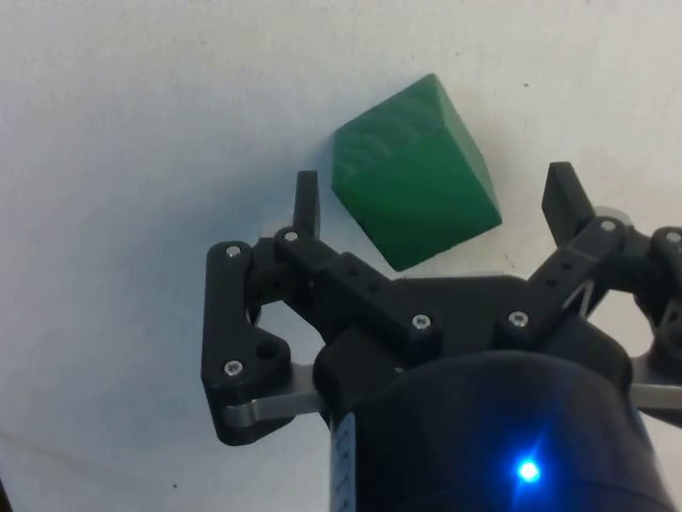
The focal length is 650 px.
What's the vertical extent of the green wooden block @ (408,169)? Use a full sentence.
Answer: As it sits, the green wooden block @ (408,169) is 0.051 metres tall.
